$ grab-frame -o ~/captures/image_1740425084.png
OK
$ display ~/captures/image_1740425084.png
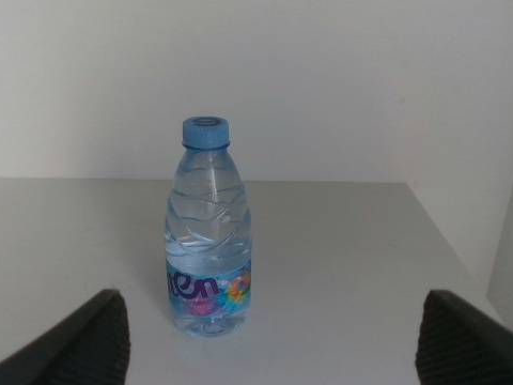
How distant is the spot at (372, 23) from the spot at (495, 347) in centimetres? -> About 54.5 centimeters.
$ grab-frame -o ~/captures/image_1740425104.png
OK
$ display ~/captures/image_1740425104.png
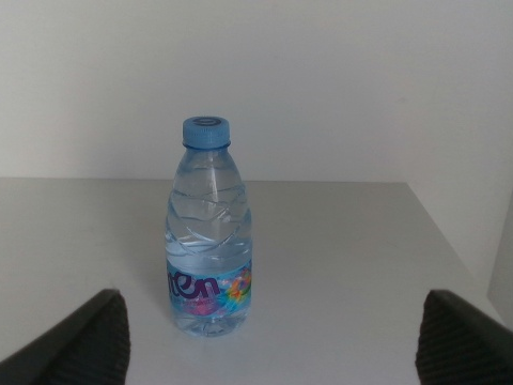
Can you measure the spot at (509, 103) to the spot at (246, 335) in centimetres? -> About 46.3 centimeters.
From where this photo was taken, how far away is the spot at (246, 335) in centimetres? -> About 38.3 centimeters.
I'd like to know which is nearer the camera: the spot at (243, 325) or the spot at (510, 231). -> The spot at (243, 325).
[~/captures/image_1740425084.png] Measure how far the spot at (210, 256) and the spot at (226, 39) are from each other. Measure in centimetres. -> About 33.3 centimeters.
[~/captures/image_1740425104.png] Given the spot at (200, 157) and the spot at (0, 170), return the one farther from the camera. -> The spot at (0, 170).
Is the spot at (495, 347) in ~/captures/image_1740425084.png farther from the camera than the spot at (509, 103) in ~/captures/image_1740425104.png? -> No.
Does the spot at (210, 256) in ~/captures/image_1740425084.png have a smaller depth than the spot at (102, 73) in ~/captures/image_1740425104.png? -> Yes.
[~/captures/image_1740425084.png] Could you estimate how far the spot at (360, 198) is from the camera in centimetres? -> About 62.1 centimeters.
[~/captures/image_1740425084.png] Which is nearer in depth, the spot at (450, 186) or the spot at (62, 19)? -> The spot at (62, 19).
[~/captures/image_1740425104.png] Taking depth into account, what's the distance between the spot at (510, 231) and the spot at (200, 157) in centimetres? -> About 53.6 centimeters.
